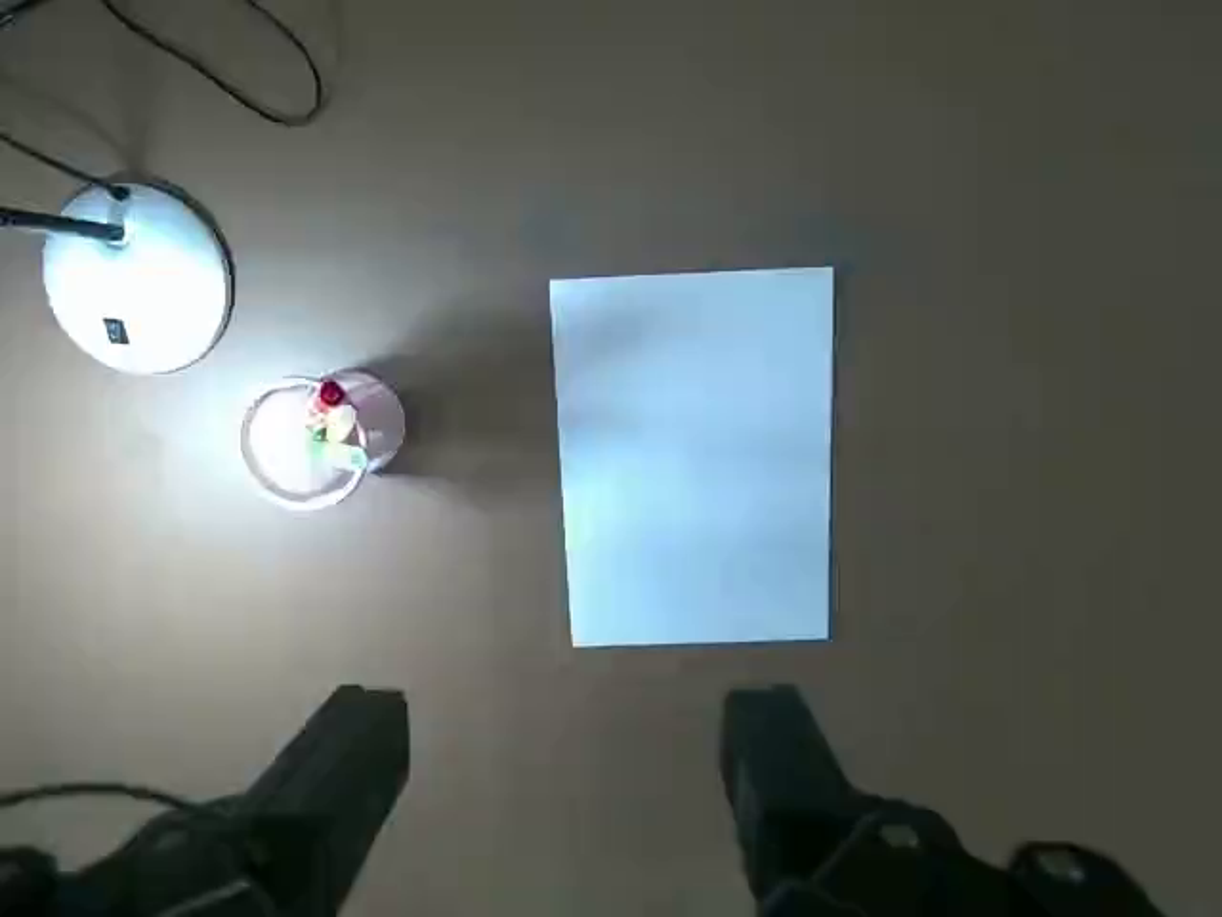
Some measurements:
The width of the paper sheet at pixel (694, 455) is 21.2 centimetres.
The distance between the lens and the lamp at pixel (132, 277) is 53.1 centimetres.
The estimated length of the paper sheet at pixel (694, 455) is 29.7 centimetres.
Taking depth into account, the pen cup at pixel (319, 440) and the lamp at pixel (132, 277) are 18.9 centimetres apart.
